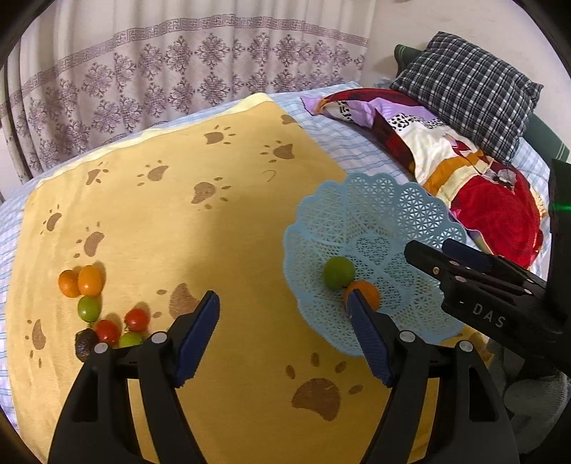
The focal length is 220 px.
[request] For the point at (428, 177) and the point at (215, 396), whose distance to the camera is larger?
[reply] the point at (428, 177)
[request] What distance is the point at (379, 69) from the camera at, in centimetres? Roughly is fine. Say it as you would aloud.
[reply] seventy-five centimetres
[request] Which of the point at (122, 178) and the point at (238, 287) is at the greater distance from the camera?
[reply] the point at (122, 178)
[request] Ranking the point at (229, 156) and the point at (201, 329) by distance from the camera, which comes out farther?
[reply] the point at (229, 156)
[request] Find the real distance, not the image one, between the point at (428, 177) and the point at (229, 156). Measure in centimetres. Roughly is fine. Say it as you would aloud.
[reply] thirty-six centimetres
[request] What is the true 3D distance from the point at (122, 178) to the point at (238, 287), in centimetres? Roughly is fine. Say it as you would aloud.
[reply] thirty centimetres
